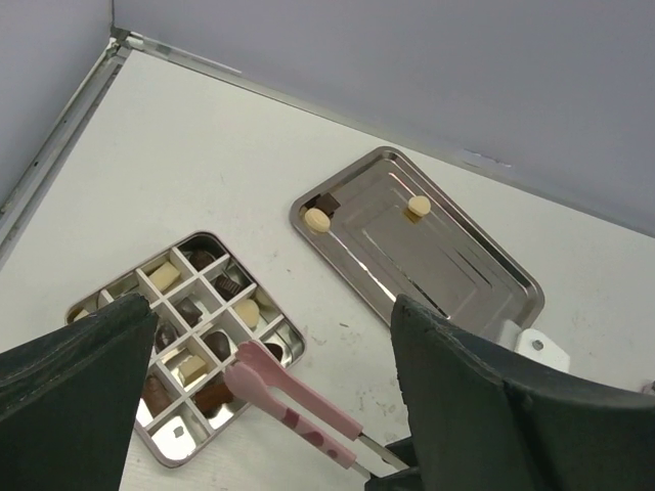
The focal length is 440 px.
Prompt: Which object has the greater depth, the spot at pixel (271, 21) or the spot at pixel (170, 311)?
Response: The spot at pixel (271, 21)

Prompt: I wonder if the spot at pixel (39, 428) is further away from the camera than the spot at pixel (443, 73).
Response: No

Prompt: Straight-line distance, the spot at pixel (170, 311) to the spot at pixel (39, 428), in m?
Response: 0.377m

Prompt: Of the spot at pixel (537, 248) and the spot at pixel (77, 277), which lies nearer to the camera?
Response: The spot at pixel (77, 277)

